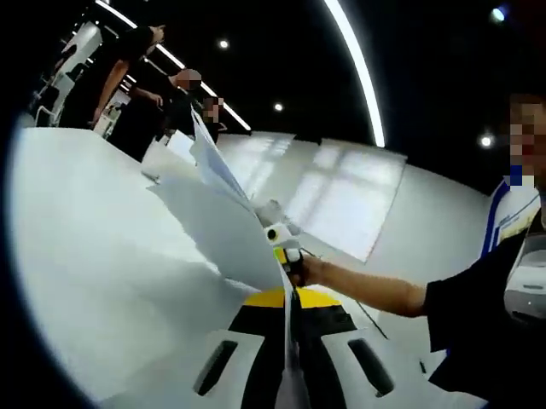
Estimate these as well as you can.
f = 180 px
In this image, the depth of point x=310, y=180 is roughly 316 centimeters.
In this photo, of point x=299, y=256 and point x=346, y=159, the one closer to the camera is point x=299, y=256.
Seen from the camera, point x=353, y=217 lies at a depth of 253 centimeters.
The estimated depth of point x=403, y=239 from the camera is 202 centimeters.
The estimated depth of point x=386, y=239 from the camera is 216 centimeters.
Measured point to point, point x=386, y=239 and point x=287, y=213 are 167 centimeters apart.
